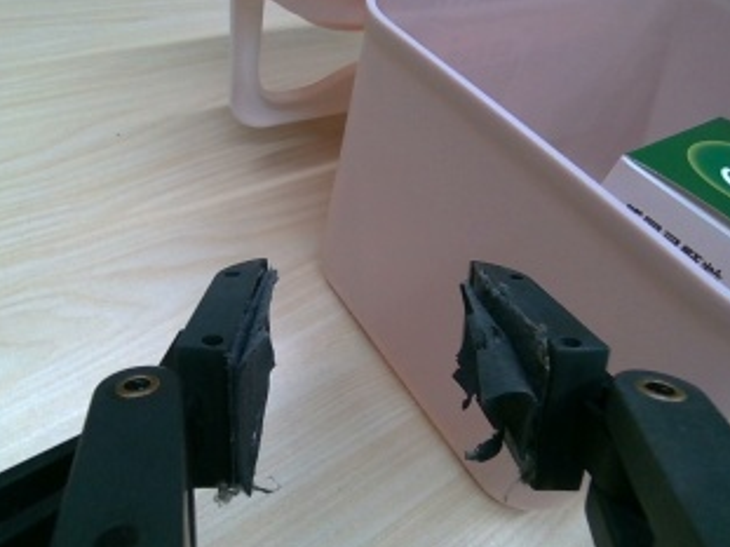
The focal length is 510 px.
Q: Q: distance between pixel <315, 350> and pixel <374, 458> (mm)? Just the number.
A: 51
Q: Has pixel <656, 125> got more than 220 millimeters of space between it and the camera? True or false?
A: True.
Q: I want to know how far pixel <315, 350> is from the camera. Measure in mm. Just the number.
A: 220
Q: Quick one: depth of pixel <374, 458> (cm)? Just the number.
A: 19.5
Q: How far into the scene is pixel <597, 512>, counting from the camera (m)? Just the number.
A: 0.074
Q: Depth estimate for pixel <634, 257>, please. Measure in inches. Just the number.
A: 4.4
